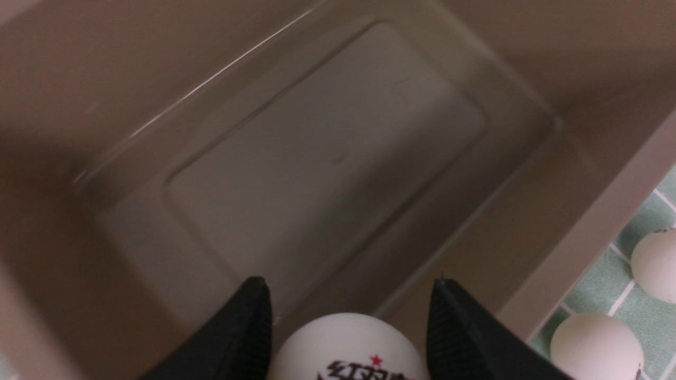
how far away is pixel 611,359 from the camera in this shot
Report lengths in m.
around 0.227 metres
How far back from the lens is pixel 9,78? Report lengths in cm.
around 20.3 centimetres
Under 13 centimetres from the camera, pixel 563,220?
no
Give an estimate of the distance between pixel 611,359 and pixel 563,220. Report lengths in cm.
around 8.3 centimetres
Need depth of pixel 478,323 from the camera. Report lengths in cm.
around 9.2 centimetres
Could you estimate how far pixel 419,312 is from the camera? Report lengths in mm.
around 231 millimetres
